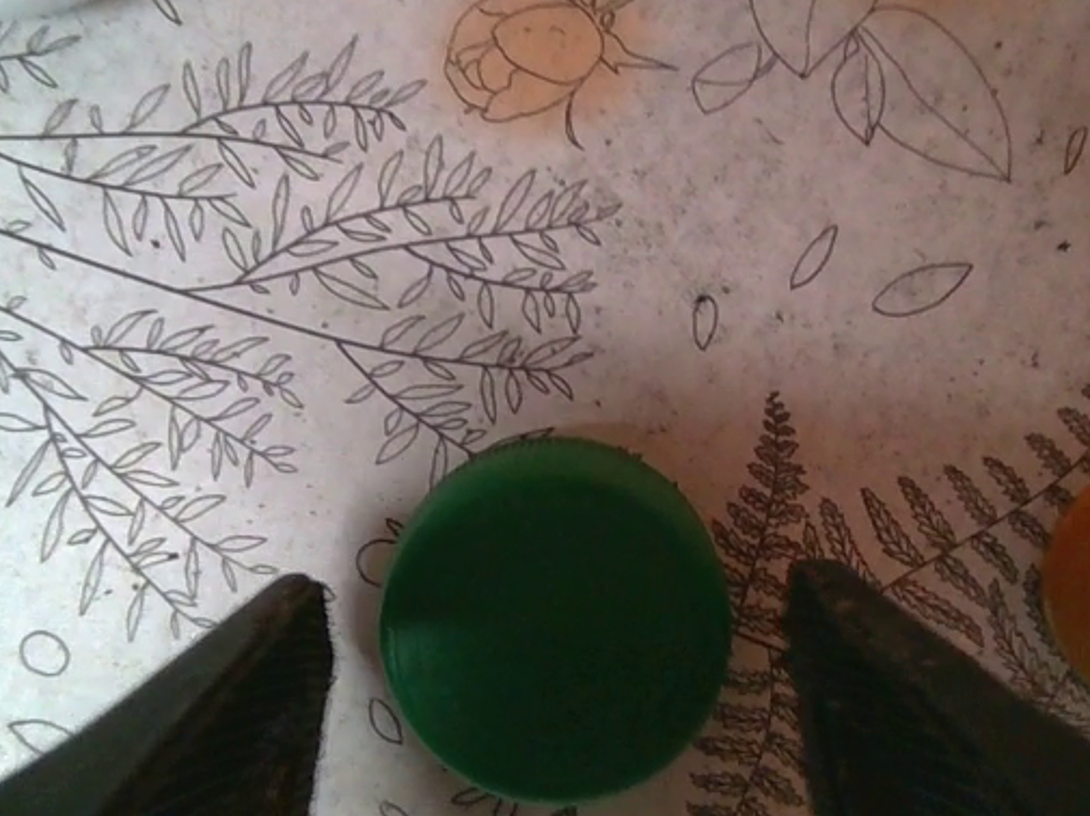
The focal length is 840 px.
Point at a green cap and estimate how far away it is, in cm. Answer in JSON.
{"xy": [551, 612], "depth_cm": 9.2}
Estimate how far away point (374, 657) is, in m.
0.104
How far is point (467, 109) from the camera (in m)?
0.103
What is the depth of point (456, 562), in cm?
9.2
